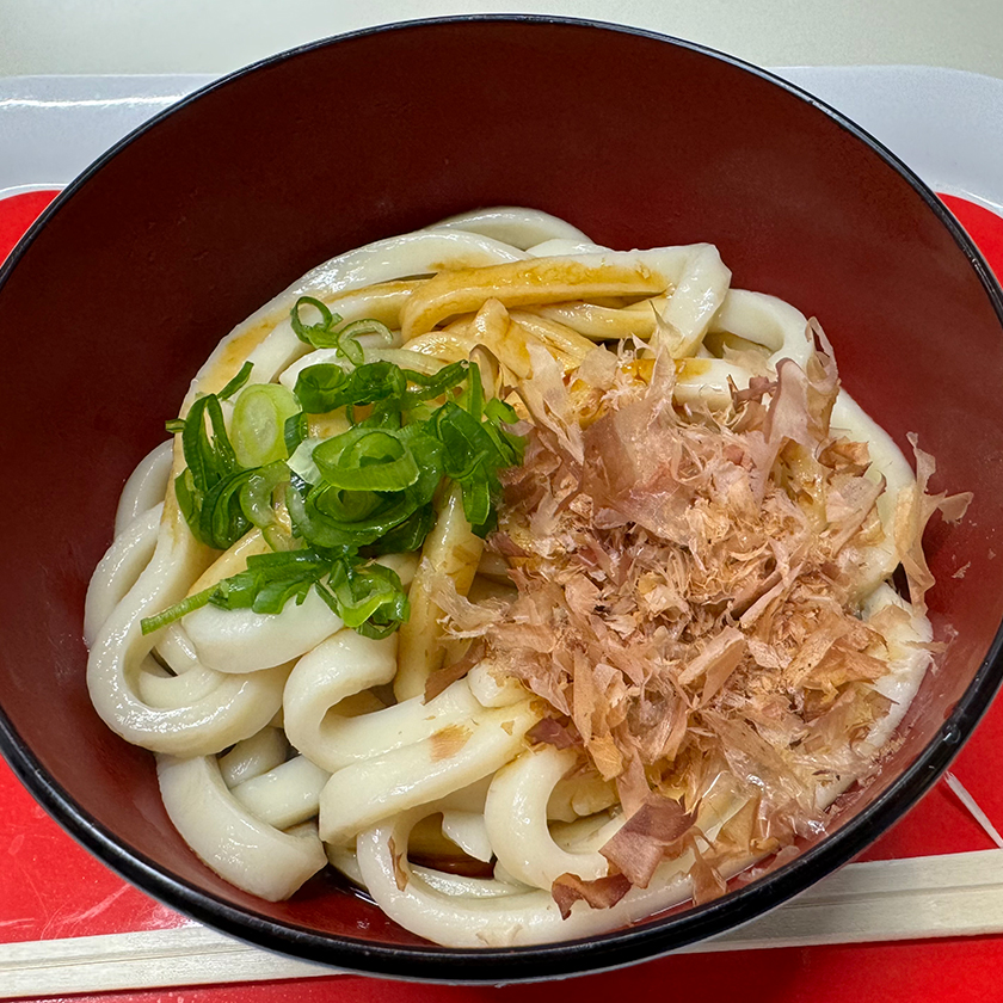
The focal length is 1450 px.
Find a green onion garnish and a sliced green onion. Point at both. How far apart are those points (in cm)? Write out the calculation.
Green onion garnish: pixel (339, 475), depth ≈ 22.2 cm
Sliced green onion: pixel (262, 424), depth ≈ 23.9 cm
Gap across the image ≈ 1.7 cm
Depth gap = 23.9 − 22.2 = 1.7 cm
Distance = √(gap across the image² + depth gap²) = √(1.7² + 1.7²) = 2.4 cm
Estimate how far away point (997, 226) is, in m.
0.30
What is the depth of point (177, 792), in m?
0.23
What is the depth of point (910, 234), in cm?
24.3
